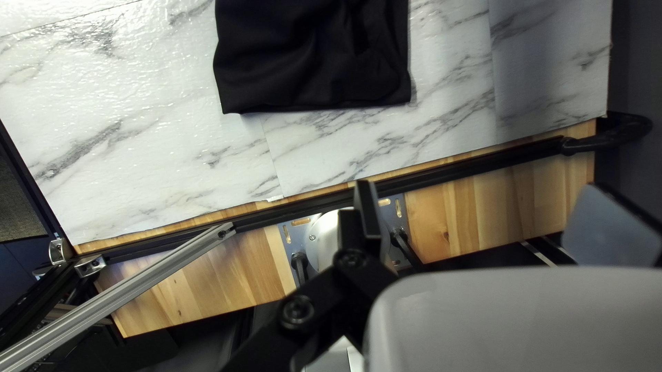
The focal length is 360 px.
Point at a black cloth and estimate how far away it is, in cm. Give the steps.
Position in the image: (311, 54)
Edge pixels: (214, 56), (407, 56)
Span in the image = 407 − 214 = 193 px
Actual span ≈ 23.3 cm
Depth = focal length × actual span / span in the image = 360 × 23.3 / 193 = 43.5 cm
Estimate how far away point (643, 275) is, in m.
0.079
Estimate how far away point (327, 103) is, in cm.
45.3
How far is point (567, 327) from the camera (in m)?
0.067
